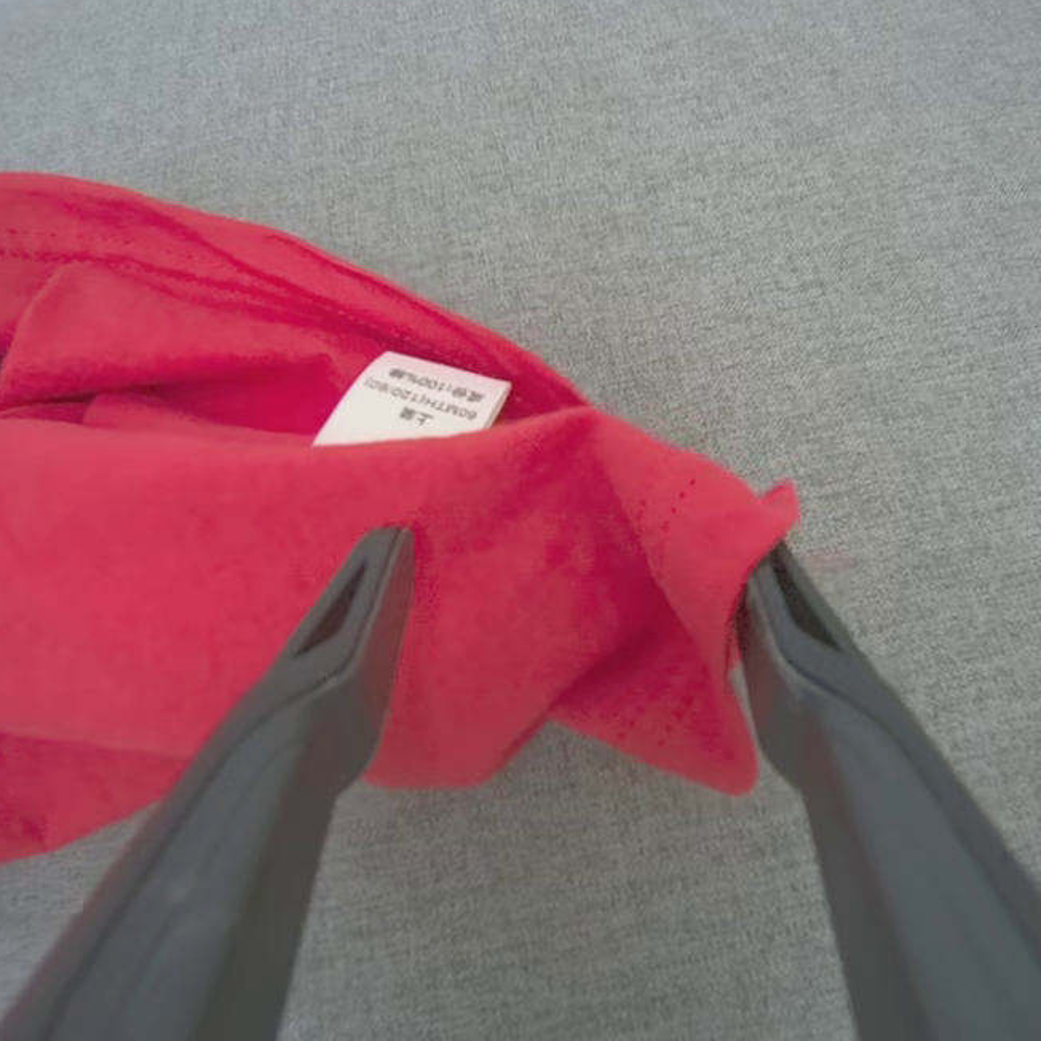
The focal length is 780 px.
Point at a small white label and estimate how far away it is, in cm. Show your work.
Position in the image: (412, 399)
Endpoints: (340, 401), (508, 386)
Apparent span = sqrt((508 - 340)^2 + (401 - 386)^2) = 169 px
Physical span: about 3.1 cm
Depth = focal length * physical span / apparent span = 780 * 3.1 / 169 = 14.3 cm
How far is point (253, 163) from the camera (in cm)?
19.2
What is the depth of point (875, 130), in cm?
18.1
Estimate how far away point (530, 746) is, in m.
0.138
